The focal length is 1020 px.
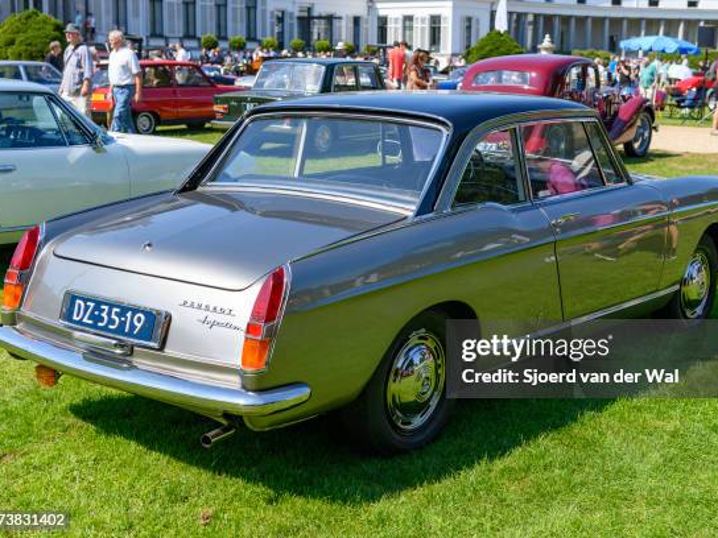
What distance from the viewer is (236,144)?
17.6 ft

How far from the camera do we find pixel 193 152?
8763 mm

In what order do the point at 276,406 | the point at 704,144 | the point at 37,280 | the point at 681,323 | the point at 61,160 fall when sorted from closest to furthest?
the point at 276,406 < the point at 37,280 < the point at 681,323 < the point at 61,160 < the point at 704,144

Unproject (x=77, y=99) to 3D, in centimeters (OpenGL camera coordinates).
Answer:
(-418, 252, -1523)

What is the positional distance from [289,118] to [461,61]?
54.0 meters

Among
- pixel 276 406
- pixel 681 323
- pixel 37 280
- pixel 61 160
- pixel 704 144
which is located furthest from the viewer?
pixel 704 144

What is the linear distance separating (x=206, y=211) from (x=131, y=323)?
0.81 m

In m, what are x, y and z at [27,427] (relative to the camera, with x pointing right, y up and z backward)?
(-1.53, -0.73, -4.74)

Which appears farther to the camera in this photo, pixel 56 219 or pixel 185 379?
pixel 56 219

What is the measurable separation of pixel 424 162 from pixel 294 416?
57.4 inches

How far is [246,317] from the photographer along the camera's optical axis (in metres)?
3.75

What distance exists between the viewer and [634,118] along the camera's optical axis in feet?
55.0

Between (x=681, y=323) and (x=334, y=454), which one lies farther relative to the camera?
(x=681, y=323)

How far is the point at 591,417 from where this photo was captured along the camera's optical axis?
4977 millimetres

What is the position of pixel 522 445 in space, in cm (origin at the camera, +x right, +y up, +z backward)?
(74, -80, -461)

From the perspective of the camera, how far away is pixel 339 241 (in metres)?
4.08

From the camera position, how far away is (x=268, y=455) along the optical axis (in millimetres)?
4428

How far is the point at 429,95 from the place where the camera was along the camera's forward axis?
208 inches

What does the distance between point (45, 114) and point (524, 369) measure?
4.47m

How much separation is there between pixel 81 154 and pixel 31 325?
3767mm

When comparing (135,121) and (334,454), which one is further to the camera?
(135,121)

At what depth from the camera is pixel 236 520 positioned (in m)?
3.84

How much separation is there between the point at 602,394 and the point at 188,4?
66934 mm
